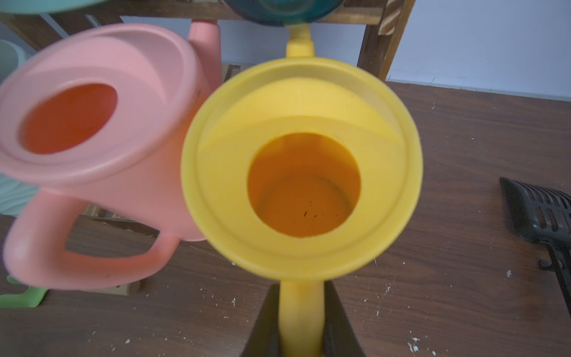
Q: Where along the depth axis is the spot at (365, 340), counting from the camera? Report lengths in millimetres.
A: 268 mm
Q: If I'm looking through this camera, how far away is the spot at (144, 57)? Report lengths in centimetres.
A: 9.0 cm
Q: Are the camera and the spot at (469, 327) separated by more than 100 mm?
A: yes
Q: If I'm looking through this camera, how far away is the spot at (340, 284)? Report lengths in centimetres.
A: 29.6 cm
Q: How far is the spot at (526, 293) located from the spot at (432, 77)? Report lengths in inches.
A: 16.0 in
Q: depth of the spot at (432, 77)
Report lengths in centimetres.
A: 45.5 cm
